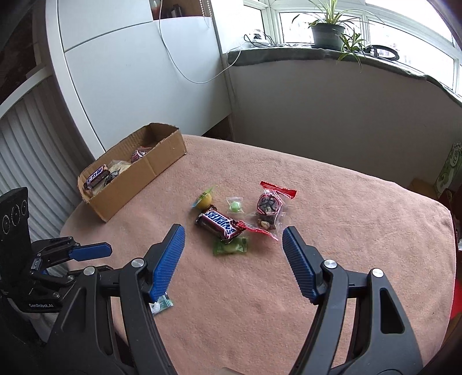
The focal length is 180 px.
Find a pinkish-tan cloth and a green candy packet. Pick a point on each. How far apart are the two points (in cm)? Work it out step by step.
Pinkish-tan cloth: at (239, 314), depth ~ 15.4 cm
Green candy packet: at (238, 245), depth ~ 21.9 cm
Offset across the image ~ 6.3 cm
Depth offset = 21.9 - 15.4 = 6.5 cm
Distance = sqrt(offset across the image**2 + depth offset**2) = sqrt(6.3**2 + 6.5**2) = 9.1 cm
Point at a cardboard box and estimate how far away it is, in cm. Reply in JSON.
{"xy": [150, 163], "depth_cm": 33.2}
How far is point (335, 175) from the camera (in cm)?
27.3
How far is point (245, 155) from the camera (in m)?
0.36
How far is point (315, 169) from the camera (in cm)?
29.4
